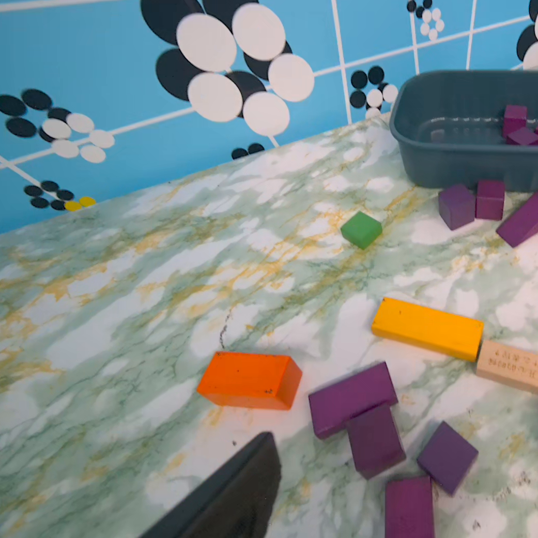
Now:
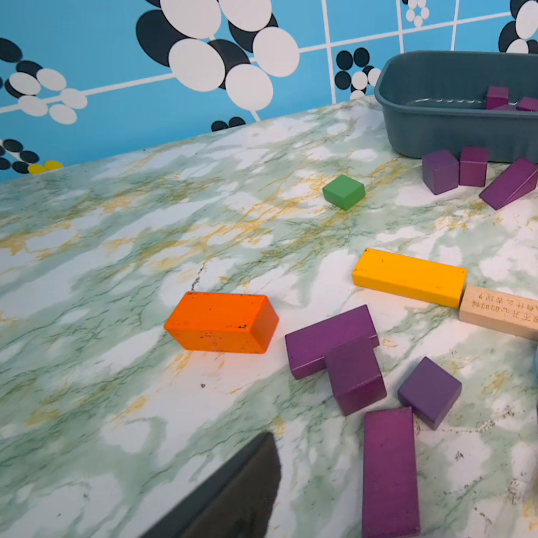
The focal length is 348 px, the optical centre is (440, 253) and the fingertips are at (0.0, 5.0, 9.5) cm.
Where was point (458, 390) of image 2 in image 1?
[474, 459]
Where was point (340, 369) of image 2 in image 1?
[360, 439]
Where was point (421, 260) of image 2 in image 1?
[438, 311]
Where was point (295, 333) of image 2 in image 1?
[318, 393]
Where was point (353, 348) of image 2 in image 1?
[372, 413]
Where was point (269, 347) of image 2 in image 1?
[293, 403]
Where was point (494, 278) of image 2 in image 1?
[511, 327]
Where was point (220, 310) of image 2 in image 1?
[248, 372]
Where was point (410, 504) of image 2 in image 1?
out of view
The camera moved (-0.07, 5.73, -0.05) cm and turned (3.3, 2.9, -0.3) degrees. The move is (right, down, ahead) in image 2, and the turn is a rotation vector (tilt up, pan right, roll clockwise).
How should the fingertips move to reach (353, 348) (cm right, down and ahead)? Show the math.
Match in image 1: (372, 413)
Lens distortion: small
Without the rotation = (372, 413) rotated by (-3.3, -2.9, 0.3) degrees = (350, 440)
Disparity in y = 440 - 348 = 92 px
Pixels from centre = 440 - 253 = 187 px
Depth = (focal length * move down - pixels from centre * move ahead) / disparity = (348 * 5.73 - 187 * (-0.05)) / 92 = (1994.04 - (-9.35)) / 92 = 2003.39 / 92 = 21.8 cm
Right of the camera ~ -5.4 cm
Down from the camera ~ 5.6 cm
Offset = (right, down, depth) - fingertips = (-5.4, 5.6, 21.8) - (0.0, 5.0, 9.5) = (-5.4, 0.6, 12.3) cm
Is that point where the fingertips would close? no
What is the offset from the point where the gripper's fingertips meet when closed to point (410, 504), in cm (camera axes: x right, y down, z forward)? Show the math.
Match in image 1: out of view, so can't triangulate
Depth by eye ~ 18.0 cm
Right of the camera ~ -1.6 cm
Down from the camera ~ 12.2 cm
Offset = (right, down, depth) - fingertips = (-1.6, 12.2, 18.0) - (0.0, 5.0, 9.5) = (-1.6, 7.2, 8.5) cm
Is that point where the fingertips would close? no
